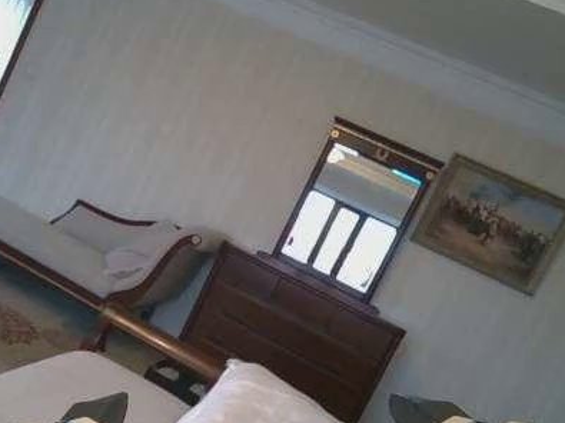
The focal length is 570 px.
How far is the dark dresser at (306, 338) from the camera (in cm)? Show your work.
Physical span: about 112.5 cm
Opposite edges: (205, 288), (380, 375)
Span in the image = sqrt((380 - 205)^2 + (375 - 288)^2) = 195 px
Distance = focal length * physical span / span in the image = 570 * 112.5 / 195 = 328.8 cm
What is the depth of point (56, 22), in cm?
406.5
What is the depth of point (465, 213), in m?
3.51
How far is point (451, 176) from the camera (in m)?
3.52
